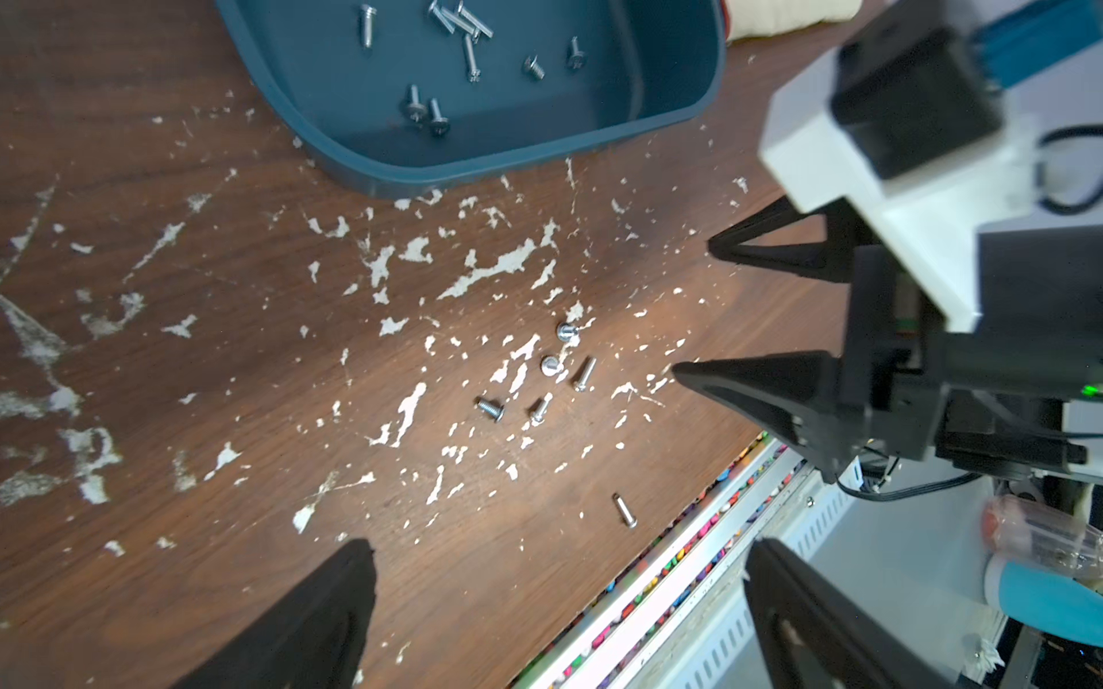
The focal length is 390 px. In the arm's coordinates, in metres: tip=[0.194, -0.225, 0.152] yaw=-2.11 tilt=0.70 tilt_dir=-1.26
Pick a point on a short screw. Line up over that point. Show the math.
Short screw: at (592, 362)
Going straight down, the gripper lands at: (437, 444)
Error right in the picture ~ 0.100 m
Error up in the picture ~ 0.042 m
Picture right, in the arm's axes = (cos(yaw), sin(yaw)) = (cos(-2.11), sin(-2.11)) = (-0.513, -0.858)
Picture up, in the arm's axes = (-sin(yaw), cos(yaw)) = (0.858, -0.513)
Move = error right * picture right + error up * picture up = 0.100 * (-0.513, -0.858) + 0.042 * (0.858, -0.513) = (-0.015, -0.107) m
New position = tip + move = (0.194, -0.225) + (-0.015, -0.107) = (0.179, -0.332) m
Length of the move = sqrt((-0.015)**2 + (-0.107)**2) = 0.108 m
Lined up before moving (within 0.02 m)? 0.108 >= 0.02, so no
